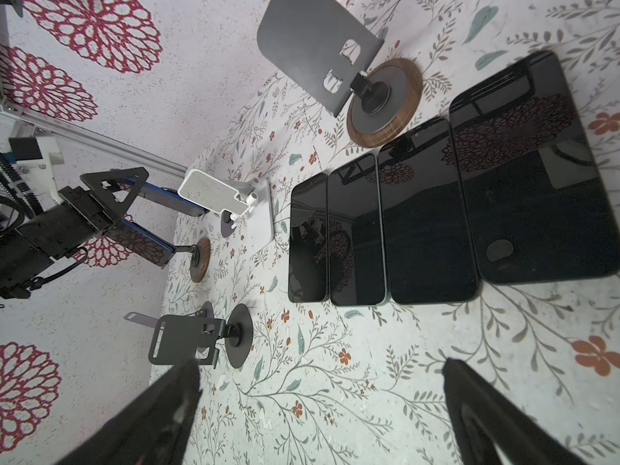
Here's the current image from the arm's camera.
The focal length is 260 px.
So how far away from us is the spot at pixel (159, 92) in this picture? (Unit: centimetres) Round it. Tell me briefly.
Somewhere near 62 centimetres.

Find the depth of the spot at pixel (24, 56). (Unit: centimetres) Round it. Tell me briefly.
Roughly 54 centimetres from the viewpoint.

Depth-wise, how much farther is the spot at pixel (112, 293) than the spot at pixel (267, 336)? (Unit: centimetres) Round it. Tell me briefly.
Depth difference is 38 centimetres.

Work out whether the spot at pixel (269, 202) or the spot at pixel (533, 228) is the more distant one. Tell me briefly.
The spot at pixel (269, 202) lies farther out.

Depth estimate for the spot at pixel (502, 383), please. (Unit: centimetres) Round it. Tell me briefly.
16 centimetres.

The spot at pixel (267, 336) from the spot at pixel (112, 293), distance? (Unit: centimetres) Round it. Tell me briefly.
It comes to 61 centimetres.

